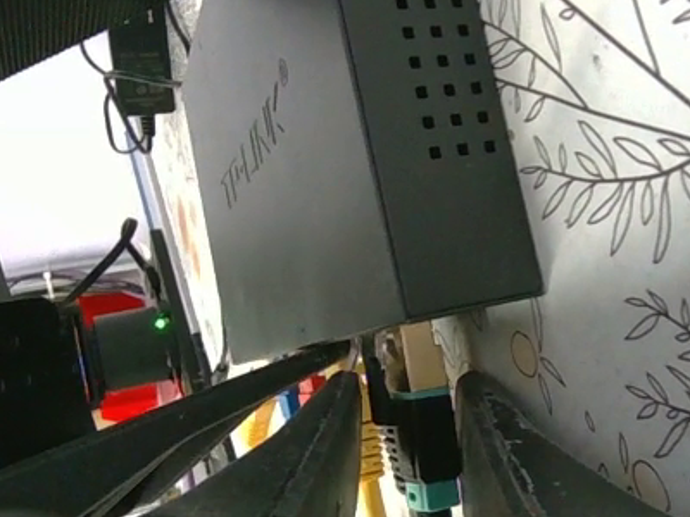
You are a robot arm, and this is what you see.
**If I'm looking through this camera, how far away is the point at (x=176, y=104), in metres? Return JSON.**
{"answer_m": 0.460}

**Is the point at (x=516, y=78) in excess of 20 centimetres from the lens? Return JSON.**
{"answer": false}

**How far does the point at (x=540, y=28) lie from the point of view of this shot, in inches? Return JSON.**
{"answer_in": 4.4}

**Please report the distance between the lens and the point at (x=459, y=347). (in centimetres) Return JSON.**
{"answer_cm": 15.3}

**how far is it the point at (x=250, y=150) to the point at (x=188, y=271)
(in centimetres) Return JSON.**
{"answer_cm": 36.8}

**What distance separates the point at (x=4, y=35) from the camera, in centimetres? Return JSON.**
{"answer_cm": 17.5}

